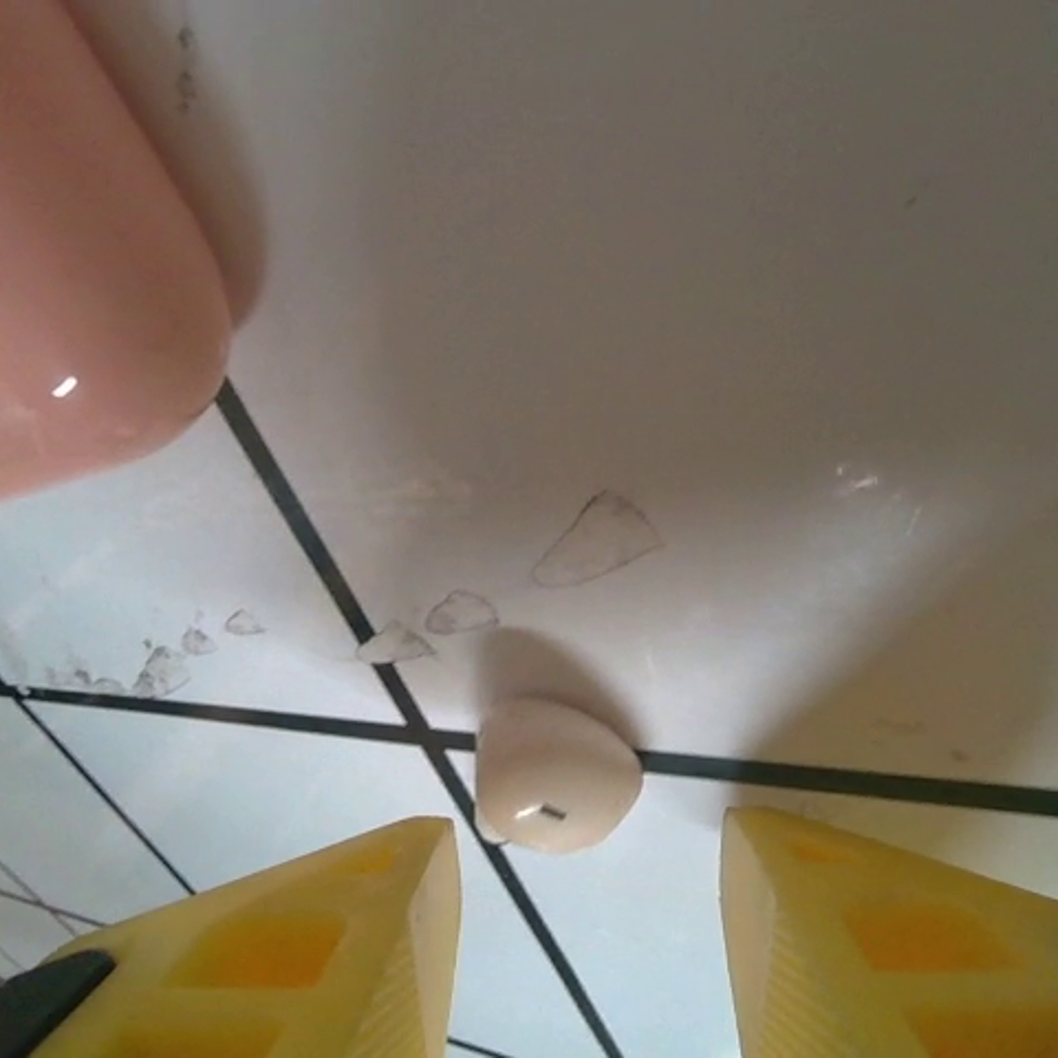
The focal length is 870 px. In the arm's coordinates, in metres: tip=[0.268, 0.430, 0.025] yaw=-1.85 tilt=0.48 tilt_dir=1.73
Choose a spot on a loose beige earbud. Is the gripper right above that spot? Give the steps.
Loose beige earbud: at (554, 776)
Where the gripper would land: (593, 847)
Offset right in the image ≈ -0.005 m
Offset up in the image ≈ 0.009 m
Image right, in the arm's axes = (cos(yaw), sin(yaw)) = (cos(-1.85), sin(-1.85)) = (-0.276, -0.961)
Image up, in the arm's axes = (-sin(yaw), cos(yaw)) = (0.961, -0.276)
Move = offset right × image right + offset up × image up = -0.005 × (-0.276, -0.961) + 0.009 × (0.961, -0.276) = (0.010, 0.002) m
Goal = tip + move = (0.268, 0.430) + (0.010, 0.002) = (0.278, 0.432) m
Distance to move = √(0.010² + 0.002²) = 0.010 m
Lined up (within 0.02 m)? 0.010 < 0.02, so yes
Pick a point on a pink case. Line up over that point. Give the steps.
Pink case: at (18, 265)
Where the gripper would land: (593, 847)
Offset right in the image ≈ -0.040 m
Offset up in the image ≈ 0.063 m
Image right, in the arm's axes = (cos(yaw), sin(yaw)) = (cos(-1.85), sin(-1.85)) = (-0.276, -0.961)
Image up, in the arm's axes = (-sin(yaw), cos(yaw)) = (0.961, -0.276)
Move = offset right × image right + offset up × image up = -0.040 × (-0.276, -0.961) + 0.063 × (0.961, -0.276) = (0.072, 0.021) m
Goal = tip + move = (0.268, 0.430) + (0.072, 0.021) = (0.340, 0.451) m
Distance to move = √(0.072² + 0.021²) = 0.075 m
Lined up already (within 0.02 m)? 0.075 ≥ 0.02, so no
